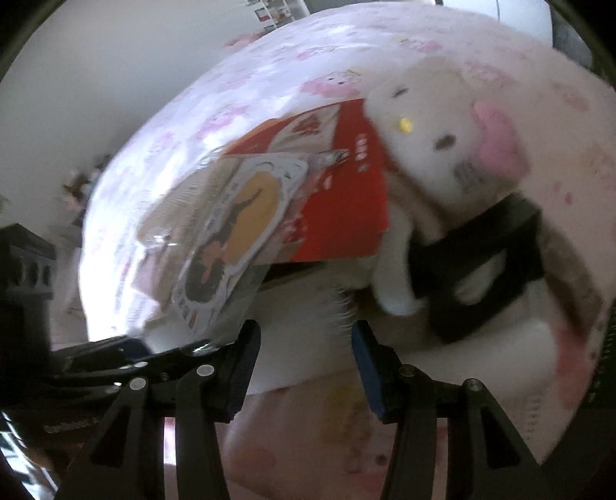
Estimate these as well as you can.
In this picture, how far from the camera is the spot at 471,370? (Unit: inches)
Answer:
It's roughly 4 in from the lens.
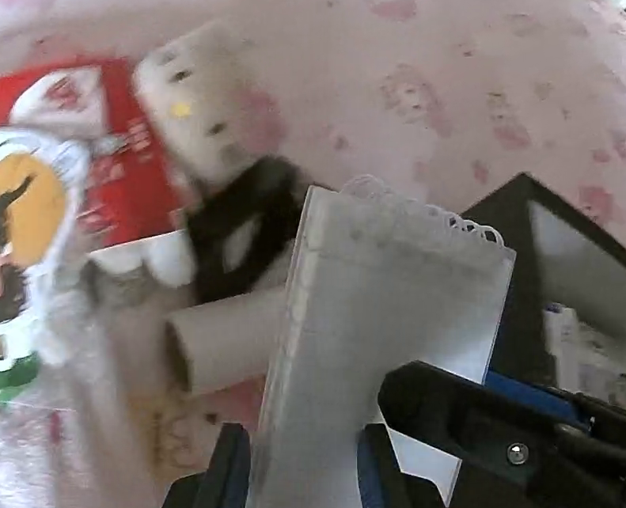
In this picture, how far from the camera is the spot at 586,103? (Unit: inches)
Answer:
It's roughly 27 in from the lens.
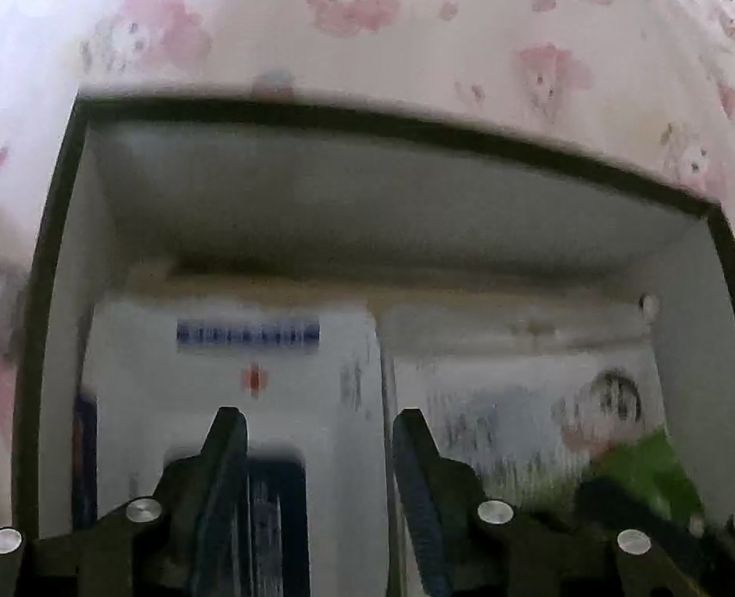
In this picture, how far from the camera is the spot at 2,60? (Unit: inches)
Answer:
It's roughly 8 in from the lens.
